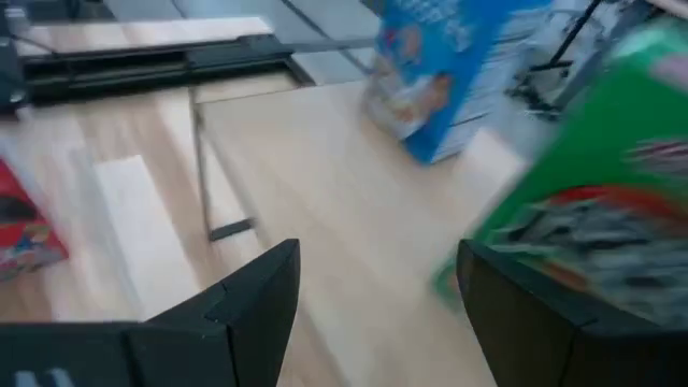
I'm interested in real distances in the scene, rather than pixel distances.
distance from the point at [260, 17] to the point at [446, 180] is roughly 55.5 cm
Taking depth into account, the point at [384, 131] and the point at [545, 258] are 14.5 cm apart.
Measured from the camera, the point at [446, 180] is 22.6 cm away.
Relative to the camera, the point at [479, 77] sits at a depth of 18.2 cm.
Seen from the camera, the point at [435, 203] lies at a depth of 20.9 cm.
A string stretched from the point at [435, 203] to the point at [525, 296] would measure 13.9 cm.
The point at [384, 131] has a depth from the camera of 24.3 cm.
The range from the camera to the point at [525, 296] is 7.2 cm.
